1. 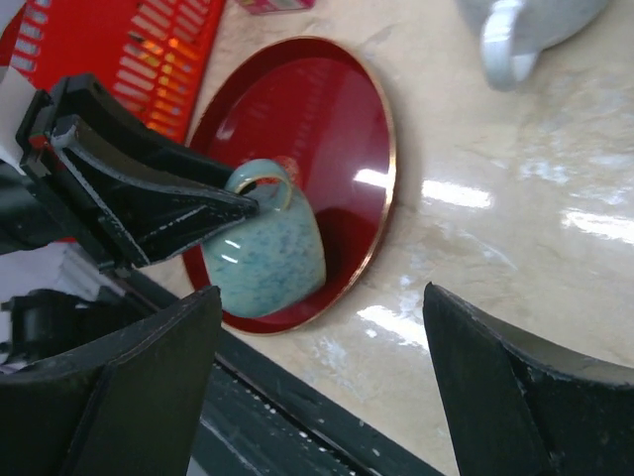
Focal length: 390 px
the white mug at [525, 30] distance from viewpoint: 0.230 m
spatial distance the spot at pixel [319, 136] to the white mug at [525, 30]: 0.200 m
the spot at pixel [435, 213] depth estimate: 0.306 m
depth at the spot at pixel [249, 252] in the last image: 0.277 m
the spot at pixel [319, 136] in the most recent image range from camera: 0.385 m
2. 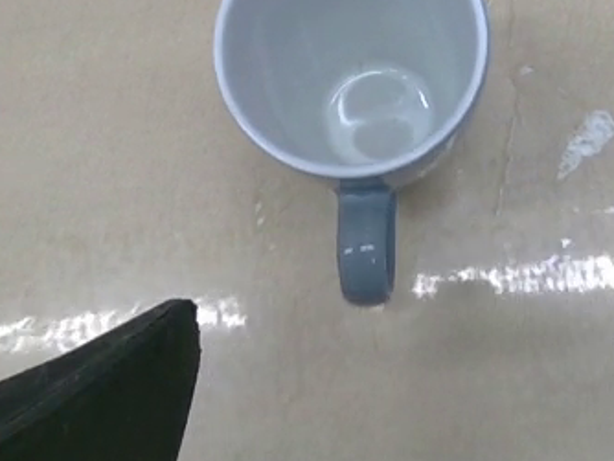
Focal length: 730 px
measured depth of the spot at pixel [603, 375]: 0.239 m
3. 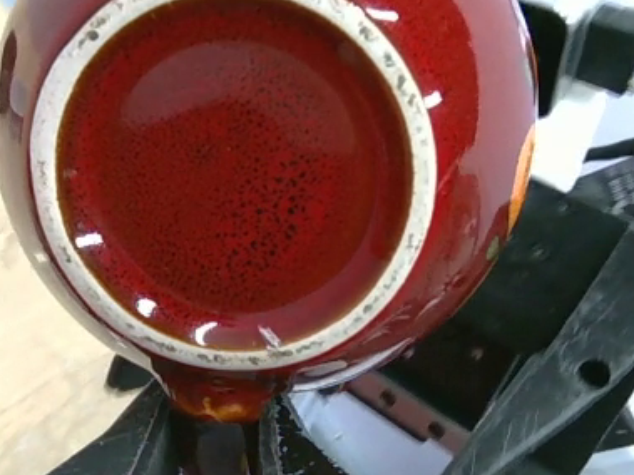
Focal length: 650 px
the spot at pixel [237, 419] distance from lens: 0.114 m
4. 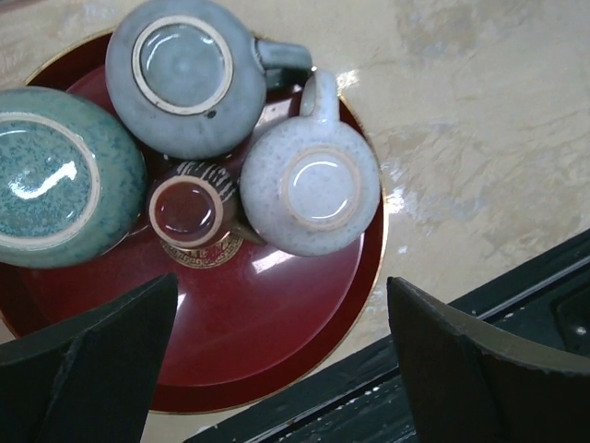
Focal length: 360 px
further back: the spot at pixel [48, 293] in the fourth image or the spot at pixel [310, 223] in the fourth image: The spot at pixel [48, 293] in the fourth image
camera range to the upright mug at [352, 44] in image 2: 0.236 m
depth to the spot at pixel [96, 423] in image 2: 0.108 m
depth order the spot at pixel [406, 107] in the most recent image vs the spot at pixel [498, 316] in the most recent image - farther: The spot at pixel [498, 316] in the most recent image
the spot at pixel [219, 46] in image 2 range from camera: 0.184 m
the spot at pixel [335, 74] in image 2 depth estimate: 0.259 m
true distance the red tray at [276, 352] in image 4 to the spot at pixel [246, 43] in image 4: 0.244 m
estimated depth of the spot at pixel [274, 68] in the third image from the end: 0.201 m
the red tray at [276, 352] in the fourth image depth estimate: 0.318 m
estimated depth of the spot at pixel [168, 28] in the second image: 0.285 m
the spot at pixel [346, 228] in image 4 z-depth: 0.228 m
